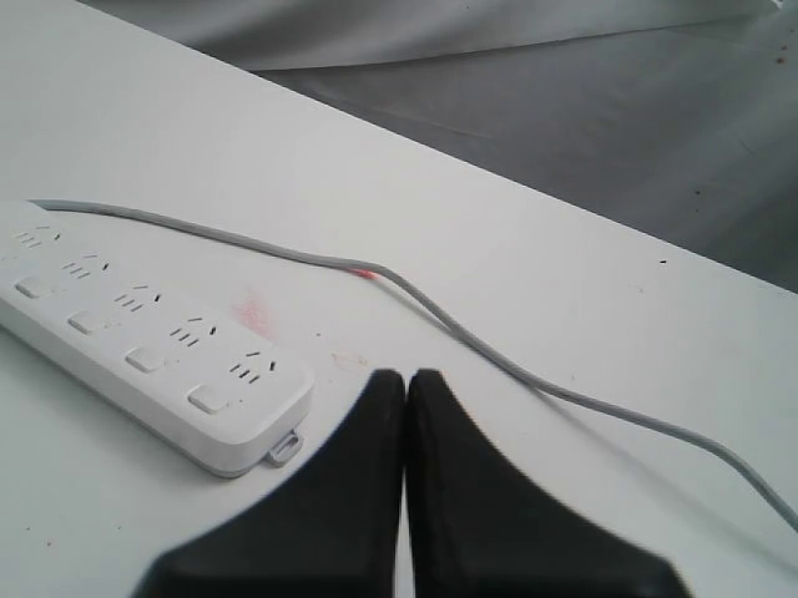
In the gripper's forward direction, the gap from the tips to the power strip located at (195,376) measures 171 mm.
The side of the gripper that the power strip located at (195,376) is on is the left.
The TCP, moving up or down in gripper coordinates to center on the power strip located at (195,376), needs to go 83 mm down.
